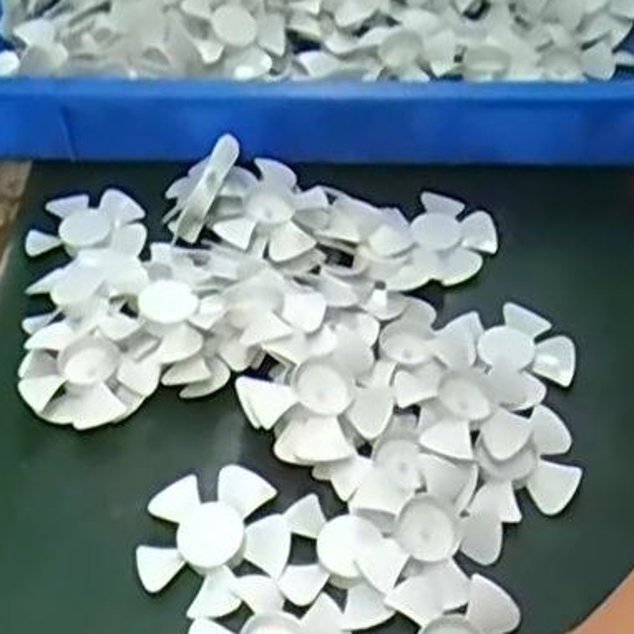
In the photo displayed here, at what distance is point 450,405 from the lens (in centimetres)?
48.9

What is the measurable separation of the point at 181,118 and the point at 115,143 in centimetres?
5.1

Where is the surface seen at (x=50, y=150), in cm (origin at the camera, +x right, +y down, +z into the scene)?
(-17.4, -10.9, 63.0)

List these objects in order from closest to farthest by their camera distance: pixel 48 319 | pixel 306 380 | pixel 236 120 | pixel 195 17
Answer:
pixel 306 380
pixel 48 319
pixel 236 120
pixel 195 17

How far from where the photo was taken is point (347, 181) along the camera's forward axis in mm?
603

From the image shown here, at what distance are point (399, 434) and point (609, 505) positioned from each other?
0.11 m

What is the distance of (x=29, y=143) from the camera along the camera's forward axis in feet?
2.06

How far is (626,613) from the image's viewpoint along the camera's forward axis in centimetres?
33.2

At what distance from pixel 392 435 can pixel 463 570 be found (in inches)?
3.14

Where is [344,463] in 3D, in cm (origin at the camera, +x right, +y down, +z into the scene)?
(1.3, 7.2, 46.8)

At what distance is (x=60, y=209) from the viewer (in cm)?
61.0

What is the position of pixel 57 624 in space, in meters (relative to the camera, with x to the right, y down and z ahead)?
(-0.117, 0.139, 0.437)

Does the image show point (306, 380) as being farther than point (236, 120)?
No

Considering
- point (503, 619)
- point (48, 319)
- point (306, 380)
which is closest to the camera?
point (503, 619)

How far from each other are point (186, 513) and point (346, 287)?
150 millimetres

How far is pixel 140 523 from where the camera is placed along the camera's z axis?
0.47 m

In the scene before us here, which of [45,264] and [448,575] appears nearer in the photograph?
[448,575]

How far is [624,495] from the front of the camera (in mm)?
467

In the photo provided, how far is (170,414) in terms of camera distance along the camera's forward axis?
51.1cm

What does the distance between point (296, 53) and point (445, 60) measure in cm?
11.7

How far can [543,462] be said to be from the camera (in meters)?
0.48

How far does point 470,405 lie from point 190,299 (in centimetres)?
15.9

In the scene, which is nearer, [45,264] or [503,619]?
[503,619]
